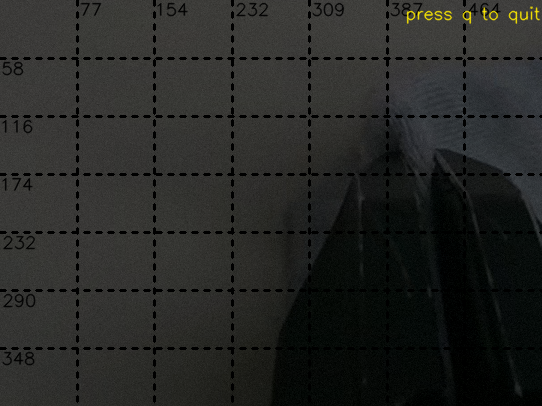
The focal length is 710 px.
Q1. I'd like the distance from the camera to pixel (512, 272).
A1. That's 6.5 centimeters.

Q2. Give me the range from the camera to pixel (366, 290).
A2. That's 6.4 centimeters.

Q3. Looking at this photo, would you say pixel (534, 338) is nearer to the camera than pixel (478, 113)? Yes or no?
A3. yes

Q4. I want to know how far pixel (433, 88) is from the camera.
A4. Depth: 10.7 centimeters.

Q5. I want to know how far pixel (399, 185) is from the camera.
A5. It's about 7.7 centimeters away.

